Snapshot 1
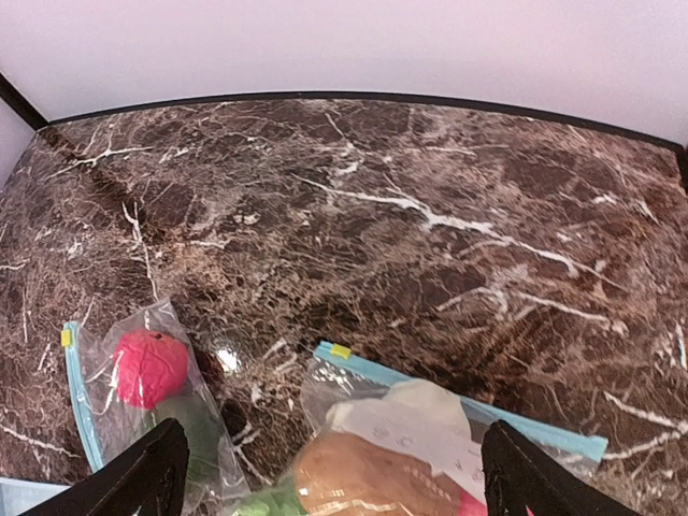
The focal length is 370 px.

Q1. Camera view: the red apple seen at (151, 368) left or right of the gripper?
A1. left

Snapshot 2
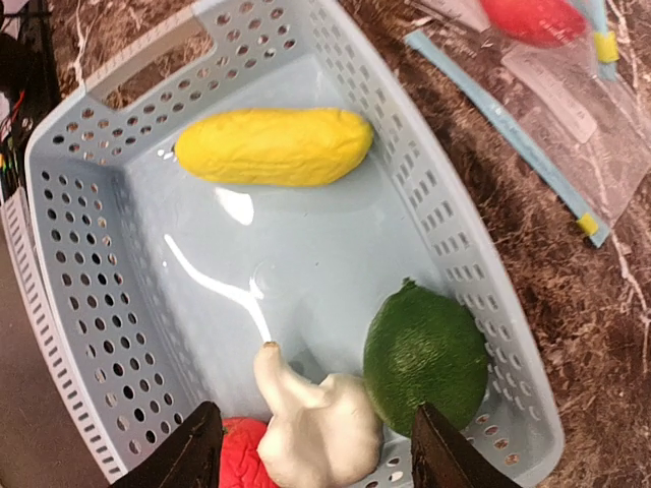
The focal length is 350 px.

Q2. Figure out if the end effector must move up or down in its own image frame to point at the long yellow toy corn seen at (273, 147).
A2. up

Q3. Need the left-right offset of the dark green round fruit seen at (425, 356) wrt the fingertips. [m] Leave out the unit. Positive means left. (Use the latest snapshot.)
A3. -0.049

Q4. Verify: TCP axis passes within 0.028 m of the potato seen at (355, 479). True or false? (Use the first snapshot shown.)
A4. False.

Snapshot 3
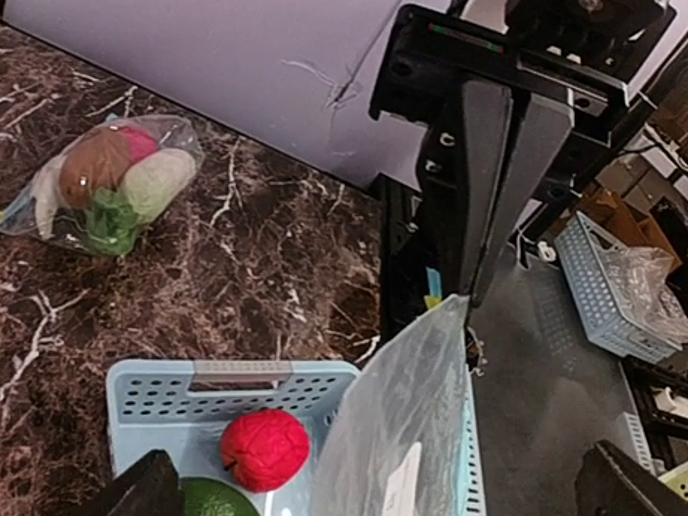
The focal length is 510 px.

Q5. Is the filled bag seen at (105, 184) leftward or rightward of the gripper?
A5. left

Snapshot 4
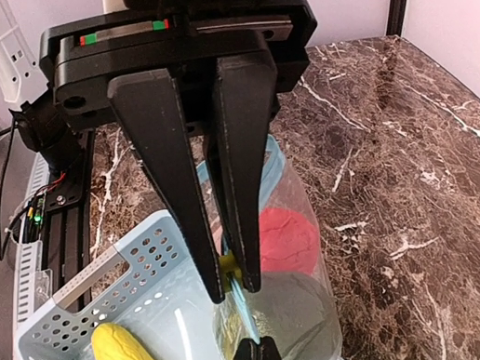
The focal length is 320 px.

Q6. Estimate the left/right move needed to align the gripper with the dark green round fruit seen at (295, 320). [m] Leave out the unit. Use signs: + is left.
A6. -0.016

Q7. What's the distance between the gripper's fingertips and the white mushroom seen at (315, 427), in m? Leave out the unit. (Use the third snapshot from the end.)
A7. 0.093

